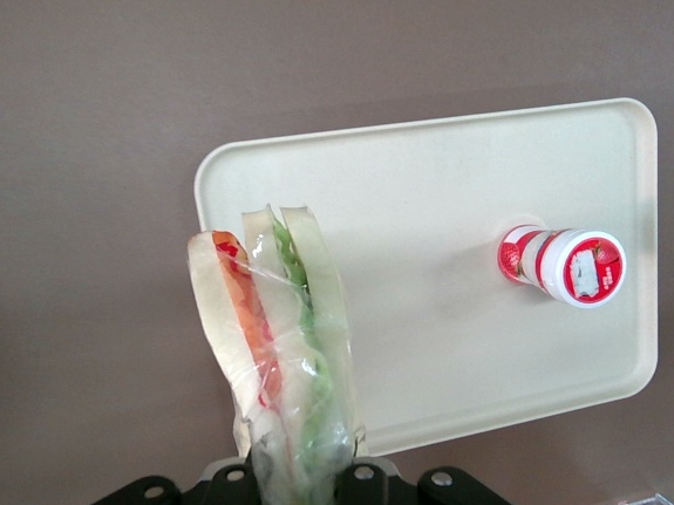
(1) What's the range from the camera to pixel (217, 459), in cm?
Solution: The depth is 35.8 cm.
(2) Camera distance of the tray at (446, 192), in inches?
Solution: Around 14.4 in.
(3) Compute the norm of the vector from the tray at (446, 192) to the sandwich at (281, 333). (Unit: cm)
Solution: It's about 25.0 cm.
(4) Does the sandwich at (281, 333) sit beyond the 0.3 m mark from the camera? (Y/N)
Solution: N
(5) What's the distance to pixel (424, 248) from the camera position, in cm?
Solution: I'd estimate 36.7 cm.
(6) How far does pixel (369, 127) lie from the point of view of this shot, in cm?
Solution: 34.5 cm or so.
